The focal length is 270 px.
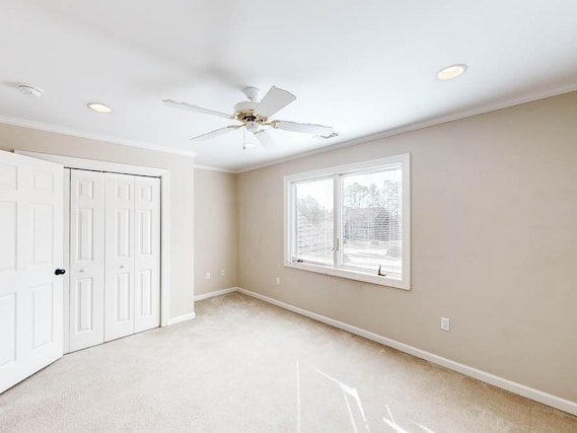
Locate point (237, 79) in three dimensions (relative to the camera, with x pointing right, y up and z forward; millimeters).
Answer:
(-353, 961, 1927)

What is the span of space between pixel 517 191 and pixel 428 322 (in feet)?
4.93

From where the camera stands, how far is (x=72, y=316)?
304cm

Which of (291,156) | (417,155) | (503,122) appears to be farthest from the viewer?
(291,156)

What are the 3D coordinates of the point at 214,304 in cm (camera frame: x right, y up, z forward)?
(-124, -149, 465)

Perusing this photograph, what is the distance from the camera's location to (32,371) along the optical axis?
8.47 feet

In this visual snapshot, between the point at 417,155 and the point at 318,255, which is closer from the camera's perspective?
the point at 417,155

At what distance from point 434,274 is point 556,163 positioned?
135cm

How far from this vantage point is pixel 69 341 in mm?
3014

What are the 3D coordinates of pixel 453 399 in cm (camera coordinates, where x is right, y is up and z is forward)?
(134, -147, 218)

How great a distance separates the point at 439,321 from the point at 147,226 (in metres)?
3.60

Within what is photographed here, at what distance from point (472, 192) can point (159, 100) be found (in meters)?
2.91

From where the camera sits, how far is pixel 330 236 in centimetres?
395

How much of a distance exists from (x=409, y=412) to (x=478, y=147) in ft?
7.59

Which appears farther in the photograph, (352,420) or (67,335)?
(67,335)

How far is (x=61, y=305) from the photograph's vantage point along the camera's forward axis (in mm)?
2910

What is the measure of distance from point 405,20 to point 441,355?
2.88 meters

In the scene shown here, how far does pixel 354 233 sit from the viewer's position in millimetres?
3620

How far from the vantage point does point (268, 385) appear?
239 cm

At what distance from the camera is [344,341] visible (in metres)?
3.25

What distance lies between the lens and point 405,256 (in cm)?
298

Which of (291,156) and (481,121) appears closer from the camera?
(481,121)

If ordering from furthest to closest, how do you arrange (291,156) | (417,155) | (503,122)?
(291,156), (417,155), (503,122)
